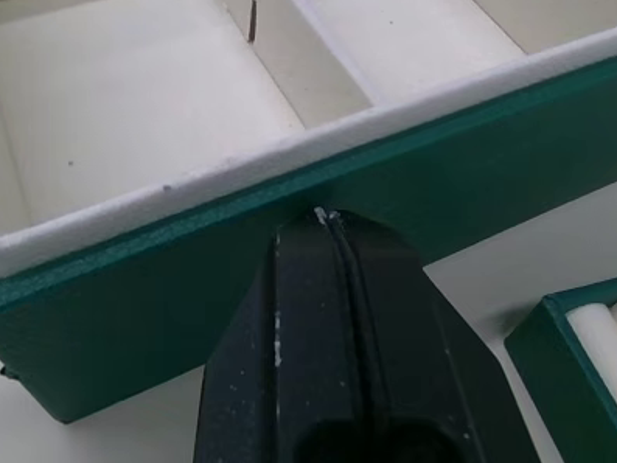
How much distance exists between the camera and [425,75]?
17.7 cm

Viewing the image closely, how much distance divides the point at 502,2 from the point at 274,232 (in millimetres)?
137

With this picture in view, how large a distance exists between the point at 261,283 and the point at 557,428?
8.3 centimetres

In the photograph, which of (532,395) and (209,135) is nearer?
(532,395)

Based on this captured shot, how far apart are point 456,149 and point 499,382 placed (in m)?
0.05

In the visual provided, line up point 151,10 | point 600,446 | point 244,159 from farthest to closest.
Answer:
point 151,10 → point 600,446 → point 244,159

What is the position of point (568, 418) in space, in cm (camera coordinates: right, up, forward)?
(5.2, -3.7, 12.8)

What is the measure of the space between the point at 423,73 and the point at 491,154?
0.07 meters

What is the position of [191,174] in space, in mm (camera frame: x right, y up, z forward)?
(-17, 8, 86)

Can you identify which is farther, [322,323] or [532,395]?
[532,395]

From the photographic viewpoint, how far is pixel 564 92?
111 millimetres

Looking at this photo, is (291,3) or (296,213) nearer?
(296,213)

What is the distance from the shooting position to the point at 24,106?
6.44 inches

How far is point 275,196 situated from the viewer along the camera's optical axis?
0.297 feet

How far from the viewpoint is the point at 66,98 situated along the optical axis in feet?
0.54

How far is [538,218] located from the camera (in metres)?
0.16

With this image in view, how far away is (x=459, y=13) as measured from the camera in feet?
0.64

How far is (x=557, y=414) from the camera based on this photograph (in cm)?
13.1

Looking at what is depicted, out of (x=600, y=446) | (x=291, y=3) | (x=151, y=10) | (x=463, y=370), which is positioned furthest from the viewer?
(x=151, y=10)

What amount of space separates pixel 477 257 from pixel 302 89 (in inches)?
2.42

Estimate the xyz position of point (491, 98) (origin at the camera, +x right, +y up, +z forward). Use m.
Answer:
(0.032, 0.023, 0.107)

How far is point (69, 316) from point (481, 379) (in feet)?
0.19

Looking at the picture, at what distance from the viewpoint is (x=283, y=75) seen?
16.5 centimetres
